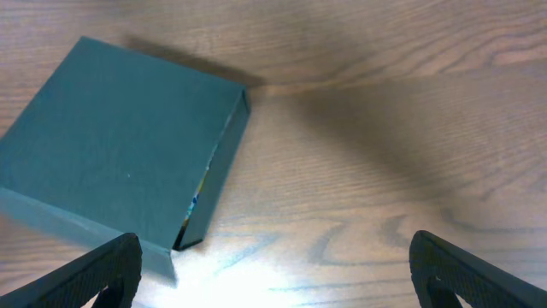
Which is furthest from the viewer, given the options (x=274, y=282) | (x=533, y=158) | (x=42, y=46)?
(x=42, y=46)

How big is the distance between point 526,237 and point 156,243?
0.425 m

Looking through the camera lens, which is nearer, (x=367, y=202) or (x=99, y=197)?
(x=99, y=197)

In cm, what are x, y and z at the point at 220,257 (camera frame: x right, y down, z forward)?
(-6.2, 12.9, 34.0)

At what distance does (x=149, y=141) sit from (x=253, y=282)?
0.667 feet

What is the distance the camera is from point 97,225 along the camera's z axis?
0.250m

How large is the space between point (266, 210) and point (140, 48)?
11.70 inches

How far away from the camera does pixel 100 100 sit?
29.2 centimetres

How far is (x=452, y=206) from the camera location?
0.347m

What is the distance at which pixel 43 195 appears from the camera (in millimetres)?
252

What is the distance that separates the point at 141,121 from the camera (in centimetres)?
28.7

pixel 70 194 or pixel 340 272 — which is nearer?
pixel 70 194

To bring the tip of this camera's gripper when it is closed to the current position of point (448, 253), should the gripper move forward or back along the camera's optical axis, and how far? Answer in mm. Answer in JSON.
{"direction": "back", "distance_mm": 21}

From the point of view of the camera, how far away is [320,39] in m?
0.400

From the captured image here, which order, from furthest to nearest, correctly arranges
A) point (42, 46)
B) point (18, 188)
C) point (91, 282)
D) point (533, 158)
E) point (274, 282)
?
point (42, 46), point (533, 158), point (274, 282), point (18, 188), point (91, 282)

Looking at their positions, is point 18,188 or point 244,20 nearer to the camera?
point 18,188

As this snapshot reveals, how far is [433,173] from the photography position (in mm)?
357

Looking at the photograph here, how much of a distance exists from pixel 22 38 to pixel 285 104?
406 millimetres

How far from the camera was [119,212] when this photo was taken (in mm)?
251

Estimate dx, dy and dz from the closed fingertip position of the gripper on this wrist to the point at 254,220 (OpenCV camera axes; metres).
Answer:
(-0.021, 0.050, 0.254)

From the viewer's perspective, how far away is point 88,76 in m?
0.301

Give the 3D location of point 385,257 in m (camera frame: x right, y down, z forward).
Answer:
(0.139, 0.127, 0.336)

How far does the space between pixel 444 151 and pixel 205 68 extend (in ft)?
1.133

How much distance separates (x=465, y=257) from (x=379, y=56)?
0.376 metres

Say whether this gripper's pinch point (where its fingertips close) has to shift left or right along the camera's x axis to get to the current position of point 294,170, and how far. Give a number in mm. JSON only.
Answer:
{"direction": "right", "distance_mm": 31}

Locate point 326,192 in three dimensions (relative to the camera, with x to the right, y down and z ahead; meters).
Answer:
(0.072, 0.050, 0.355)

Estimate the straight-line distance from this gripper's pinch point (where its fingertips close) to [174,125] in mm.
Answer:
225
